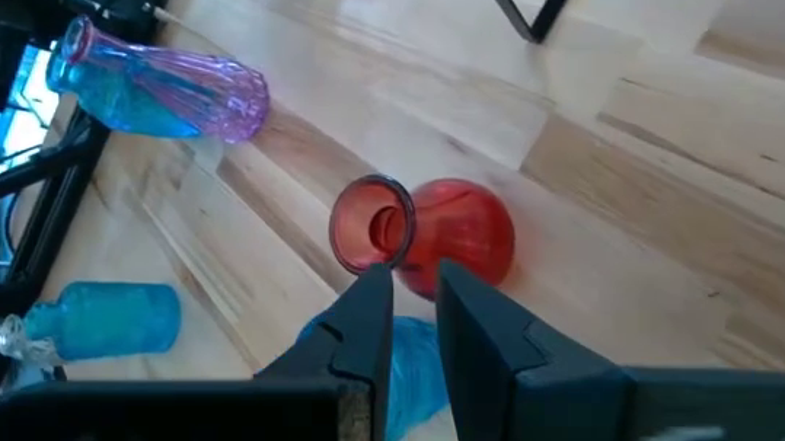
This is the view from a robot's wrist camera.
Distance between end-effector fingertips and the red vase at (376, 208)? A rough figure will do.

Measured at the fingertips, my distance to the red vase is 9 cm.

